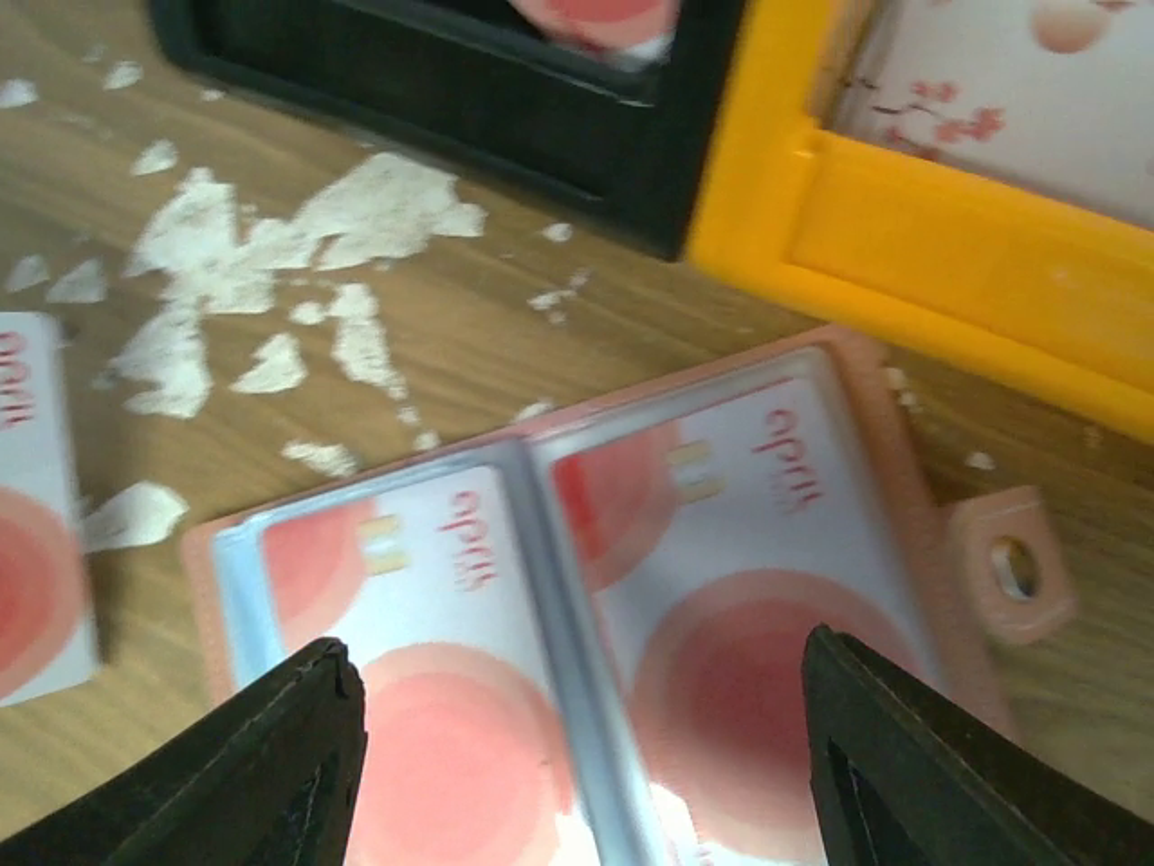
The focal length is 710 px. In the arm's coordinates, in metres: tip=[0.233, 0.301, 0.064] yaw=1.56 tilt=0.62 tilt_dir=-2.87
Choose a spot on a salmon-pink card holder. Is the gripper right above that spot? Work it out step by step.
Salmon-pink card holder: pixel (574, 599)
Spot straight below the gripper: (629, 630)
Offset right in the picture ≈ -0.011 m
Offset up in the picture ≈ 0.006 m
Picture right, in the arm's axes = (cos(yaw), sin(yaw)) = (cos(1.56), sin(1.56)) = (0.011, 1.000)
Picture up, in the arm's axes = (-sin(yaw), cos(yaw)) = (-1.000, 0.011)
Move = offset right × picture right + offset up × picture up = -0.011 × (0.011, 1.000) + 0.006 × (-1.000, 0.011) = (-0.006, -0.011) m
New position = tip + move = (0.233, 0.301) + (-0.006, -0.011) = (0.227, 0.290) m
Distance to move = √((-0.006)² + (-0.011)²) = 0.013 m
Lined up (within 0.02 m)? 0.013 < 0.02, so yes
